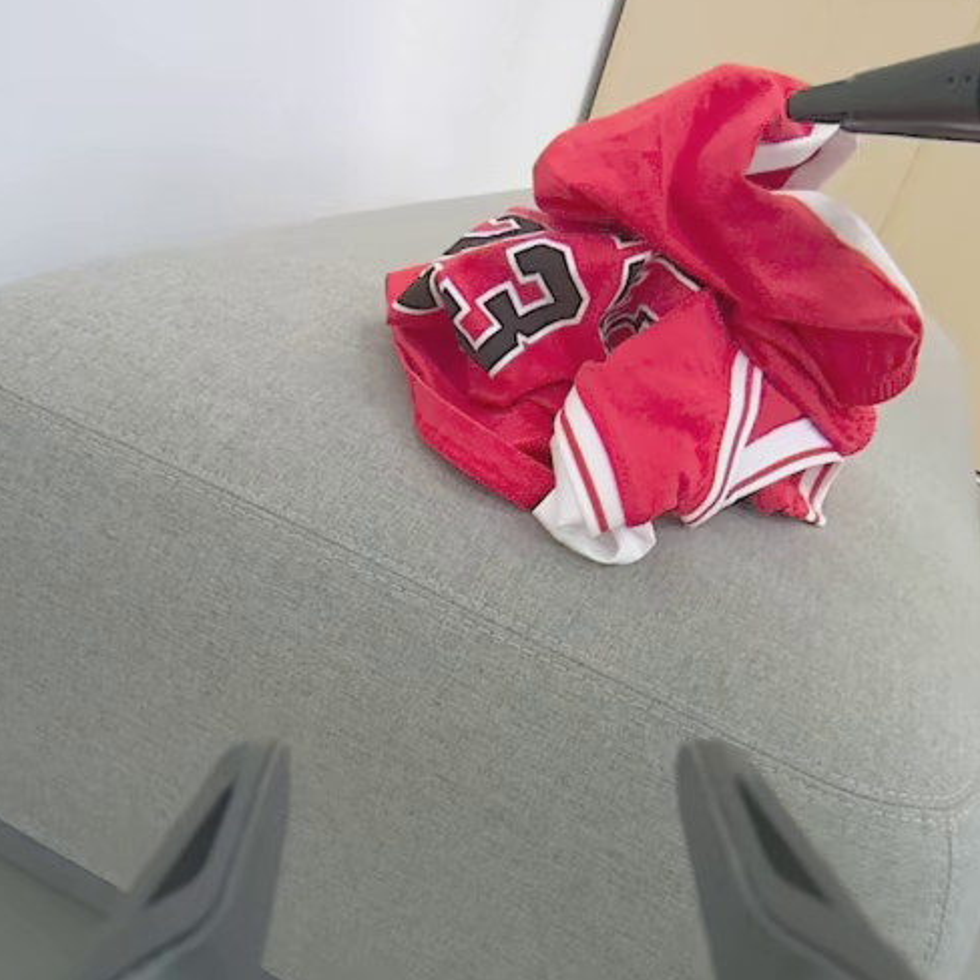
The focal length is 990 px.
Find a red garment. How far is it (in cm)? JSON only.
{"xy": [657, 336], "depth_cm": 36.9}
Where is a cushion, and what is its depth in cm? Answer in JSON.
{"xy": [175, 563], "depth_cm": 37.9}
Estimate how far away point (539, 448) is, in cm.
38.8
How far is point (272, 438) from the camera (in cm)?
38.8
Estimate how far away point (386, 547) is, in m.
0.37
